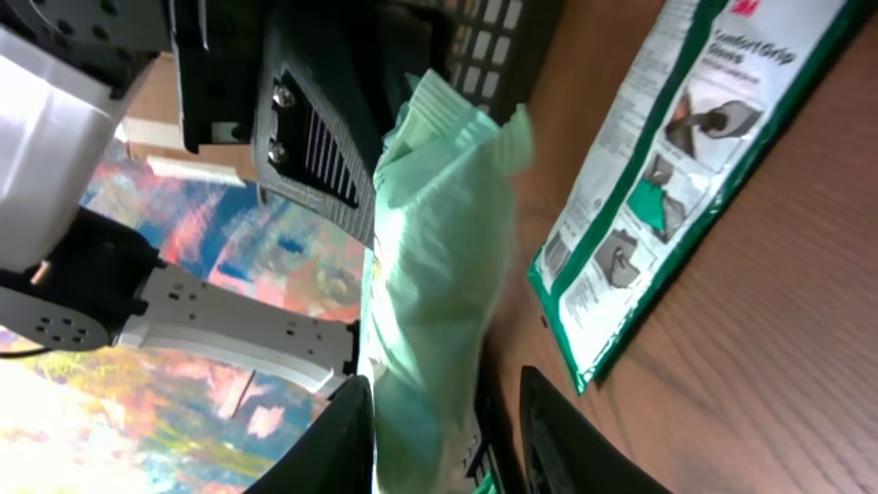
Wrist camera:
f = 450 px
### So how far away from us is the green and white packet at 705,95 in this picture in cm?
24.5 cm, roughly.

